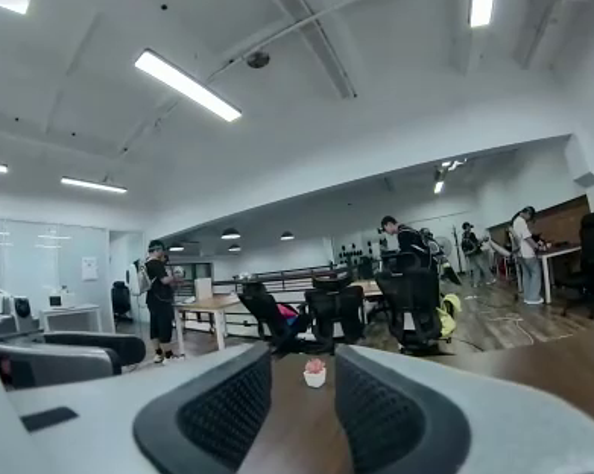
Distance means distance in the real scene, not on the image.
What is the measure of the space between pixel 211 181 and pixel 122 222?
102.51 inches

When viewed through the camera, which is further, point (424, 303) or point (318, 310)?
point (318, 310)

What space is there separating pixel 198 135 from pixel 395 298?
4151 mm

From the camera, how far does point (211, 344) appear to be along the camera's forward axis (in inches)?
135.68

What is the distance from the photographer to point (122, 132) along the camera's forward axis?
338.7 cm

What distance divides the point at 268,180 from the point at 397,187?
314.2 cm

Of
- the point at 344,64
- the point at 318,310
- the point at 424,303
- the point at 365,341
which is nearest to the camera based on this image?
the point at 424,303

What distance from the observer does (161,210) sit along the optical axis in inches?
203.05

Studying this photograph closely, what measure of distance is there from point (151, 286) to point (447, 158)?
13.121 ft

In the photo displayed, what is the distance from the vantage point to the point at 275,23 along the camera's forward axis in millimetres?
1930

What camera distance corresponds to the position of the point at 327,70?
2.516 m

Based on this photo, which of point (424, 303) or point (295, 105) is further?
point (295, 105)

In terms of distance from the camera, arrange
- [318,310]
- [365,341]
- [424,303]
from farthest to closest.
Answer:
[365,341] > [318,310] > [424,303]

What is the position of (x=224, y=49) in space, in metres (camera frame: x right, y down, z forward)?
(-0.889, -2.253, 2.208)

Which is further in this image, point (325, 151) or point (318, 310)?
point (325, 151)

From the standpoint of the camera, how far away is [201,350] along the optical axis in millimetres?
3178

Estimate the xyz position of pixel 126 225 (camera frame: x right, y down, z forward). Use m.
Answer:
(-4.089, -0.260, 4.761)

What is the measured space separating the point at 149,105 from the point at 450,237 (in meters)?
6.275

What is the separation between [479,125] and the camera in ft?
7.120

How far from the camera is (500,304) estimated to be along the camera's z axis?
2883 mm

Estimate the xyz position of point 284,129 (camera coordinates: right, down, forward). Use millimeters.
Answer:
(-205, -1765, 3534)

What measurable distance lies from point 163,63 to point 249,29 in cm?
115.1

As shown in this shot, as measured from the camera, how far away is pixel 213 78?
6.301ft
